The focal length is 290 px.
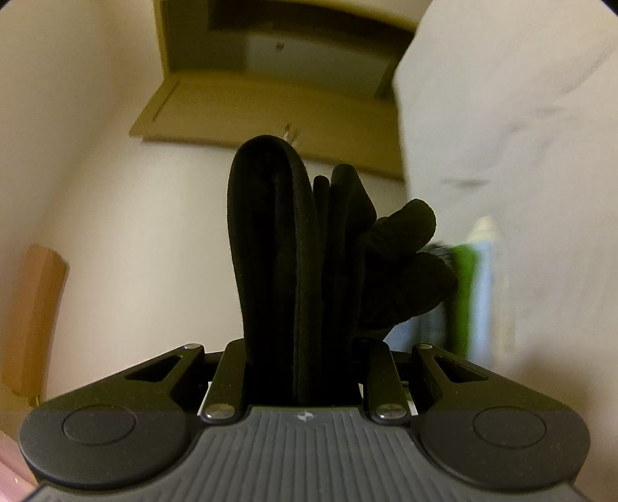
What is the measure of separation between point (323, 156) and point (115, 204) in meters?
1.47

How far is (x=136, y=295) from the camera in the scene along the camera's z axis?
142.9 cm

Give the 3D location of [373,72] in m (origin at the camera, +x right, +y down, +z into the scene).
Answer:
(0.734, -2.268, 2.784)

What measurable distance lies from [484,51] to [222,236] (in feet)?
5.11

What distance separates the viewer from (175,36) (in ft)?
6.32

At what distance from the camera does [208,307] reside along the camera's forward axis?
1.49m

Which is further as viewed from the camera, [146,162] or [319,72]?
[319,72]

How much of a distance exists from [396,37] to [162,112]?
99.62 inches

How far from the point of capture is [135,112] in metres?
1.88

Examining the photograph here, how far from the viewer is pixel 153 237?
1562mm

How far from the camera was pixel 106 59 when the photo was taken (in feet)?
5.21

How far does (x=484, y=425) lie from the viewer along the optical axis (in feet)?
0.15

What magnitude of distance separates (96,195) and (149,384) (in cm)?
216.5

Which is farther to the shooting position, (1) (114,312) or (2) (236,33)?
(2) (236,33)

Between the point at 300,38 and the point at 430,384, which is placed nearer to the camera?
the point at 430,384

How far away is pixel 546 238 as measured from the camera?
0.32 m

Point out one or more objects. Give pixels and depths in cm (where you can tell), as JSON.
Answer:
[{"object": "brown board", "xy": [35, 317]}, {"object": "white sleeve", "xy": [510, 135], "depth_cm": 38.1}, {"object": "green strip", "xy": [466, 294]}]

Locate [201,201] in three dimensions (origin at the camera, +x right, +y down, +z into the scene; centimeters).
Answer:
(-68.9, -40.6, 170.3)
